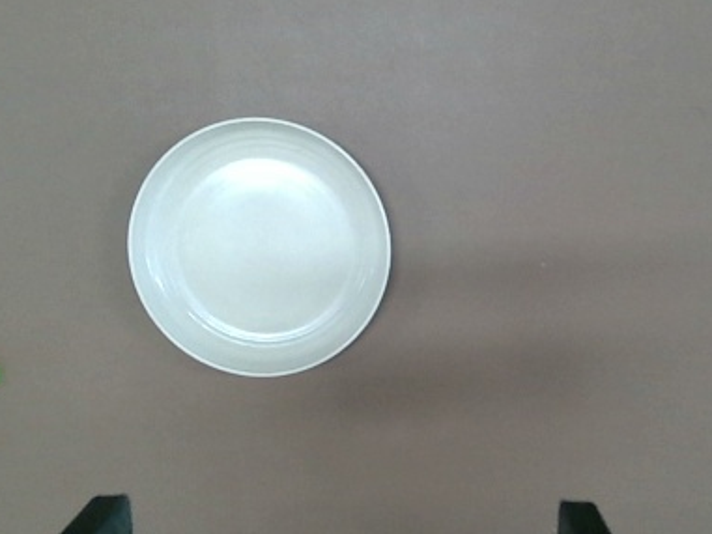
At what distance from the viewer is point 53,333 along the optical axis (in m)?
0.600

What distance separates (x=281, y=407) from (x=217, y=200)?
17.6cm

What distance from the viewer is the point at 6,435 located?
618 mm

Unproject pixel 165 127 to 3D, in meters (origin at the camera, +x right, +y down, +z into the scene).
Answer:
(-0.147, -0.108, 0.567)

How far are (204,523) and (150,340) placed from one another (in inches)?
6.41

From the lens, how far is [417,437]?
1.953 feet

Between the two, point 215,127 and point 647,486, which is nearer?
point 215,127

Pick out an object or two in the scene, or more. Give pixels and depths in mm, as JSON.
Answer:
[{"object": "beige plate", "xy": [260, 247], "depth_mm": 573}]

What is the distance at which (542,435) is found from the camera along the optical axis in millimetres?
588

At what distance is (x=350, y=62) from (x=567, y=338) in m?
0.277

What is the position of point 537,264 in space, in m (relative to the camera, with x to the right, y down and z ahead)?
(0.144, -0.002, 0.566)

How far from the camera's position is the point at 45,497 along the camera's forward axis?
62.4cm

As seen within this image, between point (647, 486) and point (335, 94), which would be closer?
point (335, 94)

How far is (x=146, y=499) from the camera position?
619mm

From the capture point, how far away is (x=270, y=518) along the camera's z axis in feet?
2.016

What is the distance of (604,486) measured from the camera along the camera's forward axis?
593 mm

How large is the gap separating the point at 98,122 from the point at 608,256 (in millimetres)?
412
